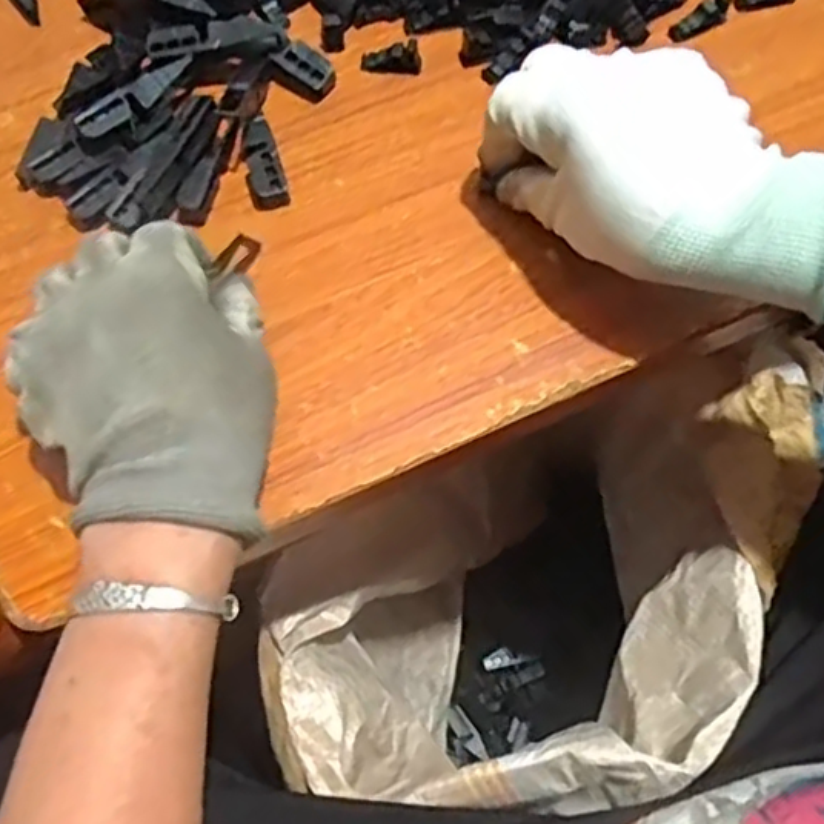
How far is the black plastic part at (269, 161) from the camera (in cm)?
43.1
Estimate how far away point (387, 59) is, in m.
0.446
